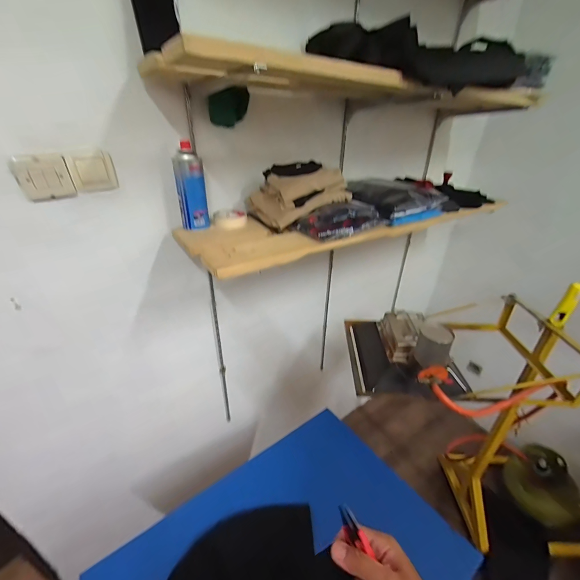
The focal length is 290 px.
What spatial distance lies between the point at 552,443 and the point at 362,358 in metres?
1.242

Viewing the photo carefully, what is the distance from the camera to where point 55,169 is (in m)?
0.569

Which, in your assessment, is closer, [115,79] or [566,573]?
[115,79]

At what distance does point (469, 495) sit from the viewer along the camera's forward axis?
1335 millimetres

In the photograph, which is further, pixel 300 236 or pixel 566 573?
pixel 566 573

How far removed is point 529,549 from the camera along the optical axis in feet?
4.128

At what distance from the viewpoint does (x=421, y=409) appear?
1.660m

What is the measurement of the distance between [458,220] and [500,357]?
0.810m

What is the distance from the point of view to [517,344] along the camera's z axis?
1.035 metres

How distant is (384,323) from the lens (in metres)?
0.983

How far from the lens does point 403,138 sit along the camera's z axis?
117.5 centimetres

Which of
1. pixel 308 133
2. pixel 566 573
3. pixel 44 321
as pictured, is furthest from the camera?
pixel 566 573

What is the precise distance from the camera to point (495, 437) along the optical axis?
3.900 feet

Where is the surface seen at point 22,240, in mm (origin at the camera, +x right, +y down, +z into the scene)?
(-536, -99, 583)

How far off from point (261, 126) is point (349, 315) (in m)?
0.891

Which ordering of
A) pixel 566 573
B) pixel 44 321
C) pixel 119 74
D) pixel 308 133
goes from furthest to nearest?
pixel 566 573 > pixel 308 133 > pixel 44 321 > pixel 119 74

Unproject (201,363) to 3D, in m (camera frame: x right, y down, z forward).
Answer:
(-0.334, 0.276, 1.099)

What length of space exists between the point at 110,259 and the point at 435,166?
124.5 cm

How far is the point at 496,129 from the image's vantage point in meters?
1.128

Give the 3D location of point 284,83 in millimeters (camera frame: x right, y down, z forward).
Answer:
(-10, -402, 567)

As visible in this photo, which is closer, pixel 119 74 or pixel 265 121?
pixel 119 74

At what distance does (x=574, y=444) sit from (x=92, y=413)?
207.9cm

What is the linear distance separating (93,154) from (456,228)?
146.5 cm
